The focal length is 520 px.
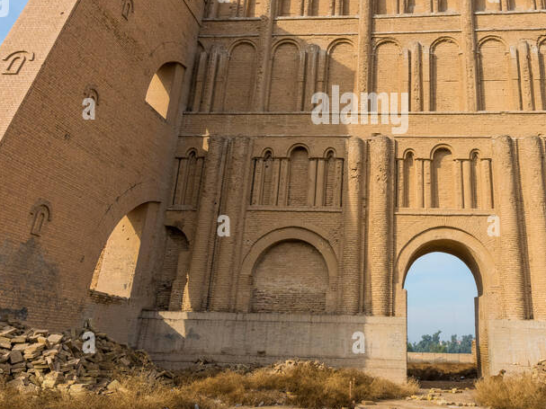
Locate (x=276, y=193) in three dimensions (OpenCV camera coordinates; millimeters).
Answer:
(212, -427, 18628)

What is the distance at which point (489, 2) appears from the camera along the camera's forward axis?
19294 millimetres

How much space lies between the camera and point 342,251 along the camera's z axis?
17298 mm

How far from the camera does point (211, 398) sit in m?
11.4

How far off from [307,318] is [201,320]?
3367 mm

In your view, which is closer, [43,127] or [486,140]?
[43,127]

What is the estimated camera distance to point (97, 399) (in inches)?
363

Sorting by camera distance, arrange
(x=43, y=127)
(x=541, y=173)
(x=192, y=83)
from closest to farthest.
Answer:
(x=43, y=127)
(x=541, y=173)
(x=192, y=83)

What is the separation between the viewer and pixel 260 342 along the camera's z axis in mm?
16844

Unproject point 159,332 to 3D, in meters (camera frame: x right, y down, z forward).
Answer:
(-3.40, 3.92, 17.72)

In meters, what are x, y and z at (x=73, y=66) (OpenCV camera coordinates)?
(-4.96, -3.55, 13.97)

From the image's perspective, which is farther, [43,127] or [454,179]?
[454,179]

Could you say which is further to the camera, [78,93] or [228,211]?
[228,211]

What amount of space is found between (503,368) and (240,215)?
966 centimetres

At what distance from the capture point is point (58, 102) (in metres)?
13.6

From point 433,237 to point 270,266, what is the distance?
5.58 m

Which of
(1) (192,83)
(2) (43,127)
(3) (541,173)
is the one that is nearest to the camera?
(2) (43,127)

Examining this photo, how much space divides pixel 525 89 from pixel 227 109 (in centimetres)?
1127

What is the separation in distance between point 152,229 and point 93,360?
7.24m

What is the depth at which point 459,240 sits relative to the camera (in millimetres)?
16658

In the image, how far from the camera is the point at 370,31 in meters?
19.8

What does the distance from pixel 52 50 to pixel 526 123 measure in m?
14.7

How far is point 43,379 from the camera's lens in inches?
399
